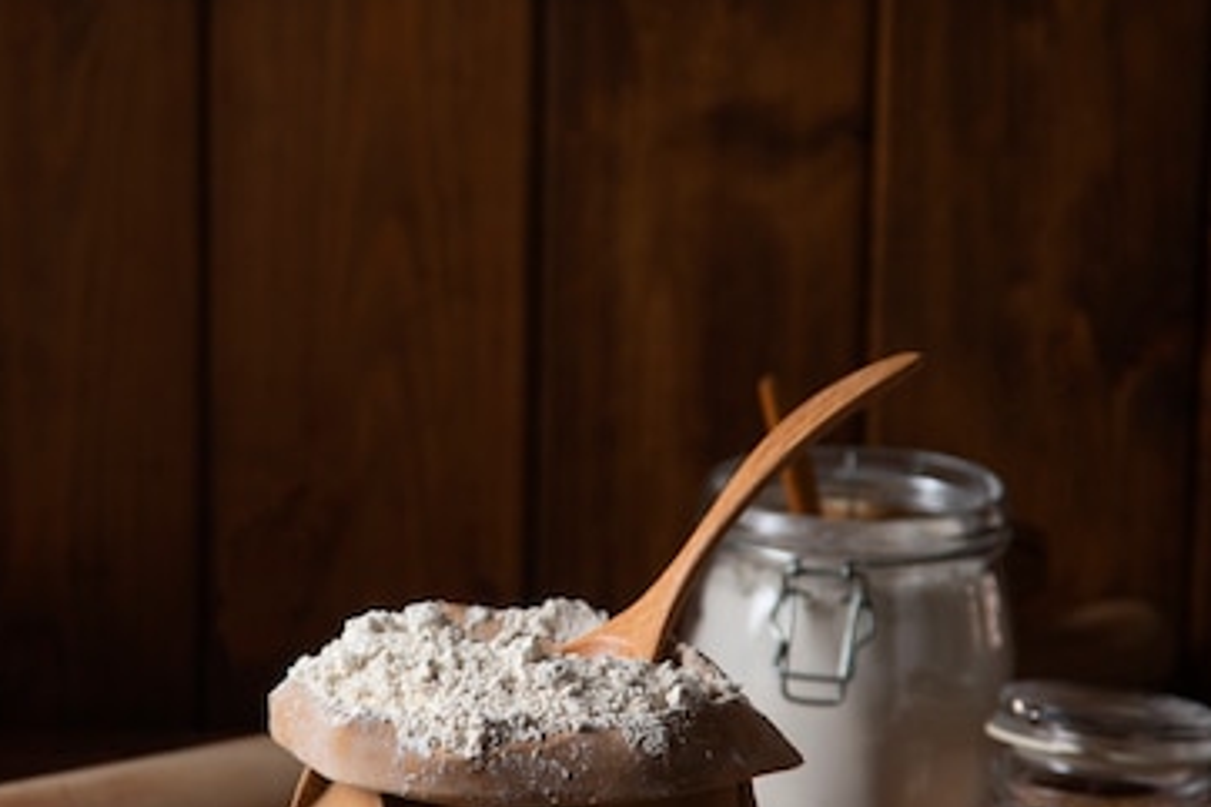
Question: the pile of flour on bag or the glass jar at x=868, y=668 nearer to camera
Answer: The pile of flour on bag is closest.

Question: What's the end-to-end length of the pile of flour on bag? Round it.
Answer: Probably 12 cm.

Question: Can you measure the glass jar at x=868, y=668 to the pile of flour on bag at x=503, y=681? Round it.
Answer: Approximately 22 cm.

